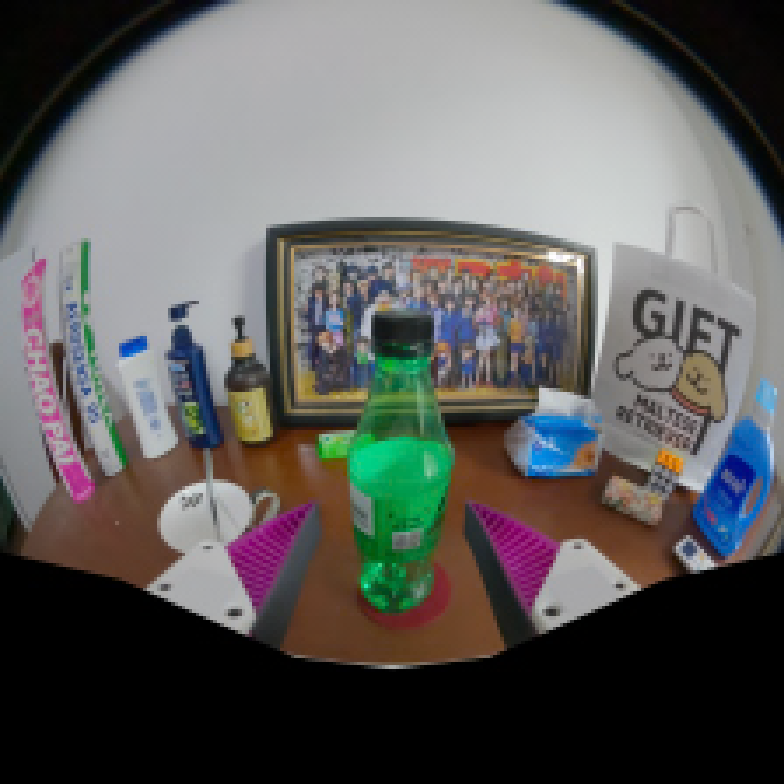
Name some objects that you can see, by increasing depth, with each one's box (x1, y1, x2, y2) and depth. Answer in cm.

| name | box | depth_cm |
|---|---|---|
| green plastic bottle | [346, 312, 455, 612] | 15.0 |
| white cup | [158, 480, 280, 553] | 22.3 |
| red round coaster | [357, 564, 452, 630] | 22.4 |
| blue tissue pack | [504, 413, 602, 480] | 38.5 |
| blue detergent bottle | [164, 301, 224, 448] | 38.9 |
| brown pump bottle | [224, 315, 273, 444] | 42.3 |
| framed group photo | [266, 220, 595, 427] | 50.6 |

